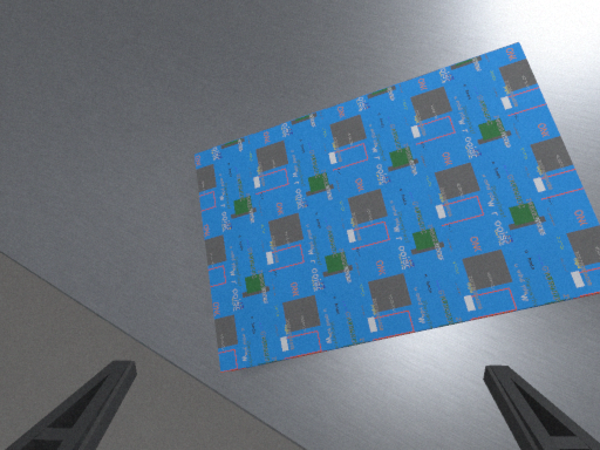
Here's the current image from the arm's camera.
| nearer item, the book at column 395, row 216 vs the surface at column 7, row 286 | The book at column 395, row 216. |
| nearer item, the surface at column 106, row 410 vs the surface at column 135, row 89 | The surface at column 106, row 410. |
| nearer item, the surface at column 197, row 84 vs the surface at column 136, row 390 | The surface at column 197, row 84. |
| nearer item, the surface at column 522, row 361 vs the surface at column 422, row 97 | The surface at column 522, row 361. |
